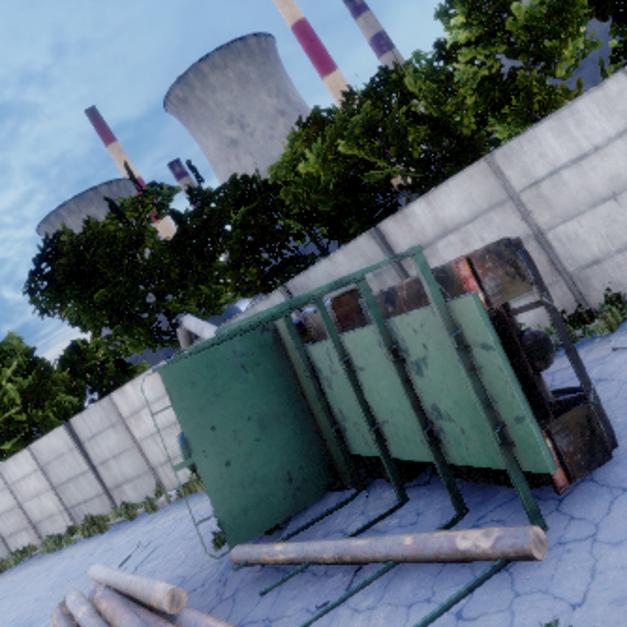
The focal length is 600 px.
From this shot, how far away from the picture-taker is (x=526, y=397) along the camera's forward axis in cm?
680

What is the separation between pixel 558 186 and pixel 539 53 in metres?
2.89

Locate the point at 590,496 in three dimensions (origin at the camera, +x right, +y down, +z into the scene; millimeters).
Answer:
(3020, 1962, 6822)

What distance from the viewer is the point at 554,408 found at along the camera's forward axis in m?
7.68

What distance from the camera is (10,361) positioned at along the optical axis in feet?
86.8

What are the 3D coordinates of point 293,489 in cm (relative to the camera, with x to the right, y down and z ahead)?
(-37, 310, 1117)

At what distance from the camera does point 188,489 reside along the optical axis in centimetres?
1807

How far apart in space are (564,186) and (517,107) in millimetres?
2250

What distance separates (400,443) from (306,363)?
2438mm

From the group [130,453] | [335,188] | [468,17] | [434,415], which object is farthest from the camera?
[130,453]

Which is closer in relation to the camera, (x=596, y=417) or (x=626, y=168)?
(x=596, y=417)

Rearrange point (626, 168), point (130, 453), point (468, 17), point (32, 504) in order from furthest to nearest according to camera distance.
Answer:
1. point (32, 504)
2. point (130, 453)
3. point (468, 17)
4. point (626, 168)

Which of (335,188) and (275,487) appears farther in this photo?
(335,188)

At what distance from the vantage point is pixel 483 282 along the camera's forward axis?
6.91 metres

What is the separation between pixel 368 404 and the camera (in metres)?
9.36

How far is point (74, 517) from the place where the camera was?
2356cm

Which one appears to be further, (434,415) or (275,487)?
(275,487)

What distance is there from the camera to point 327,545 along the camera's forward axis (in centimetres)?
844

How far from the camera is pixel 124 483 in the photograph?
21283 mm

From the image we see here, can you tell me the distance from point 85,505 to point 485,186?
18864 millimetres

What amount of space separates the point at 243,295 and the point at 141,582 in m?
14.0

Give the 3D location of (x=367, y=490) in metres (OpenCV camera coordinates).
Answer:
(0.91, 2.98, 10.64)

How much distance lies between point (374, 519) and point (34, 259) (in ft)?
54.0
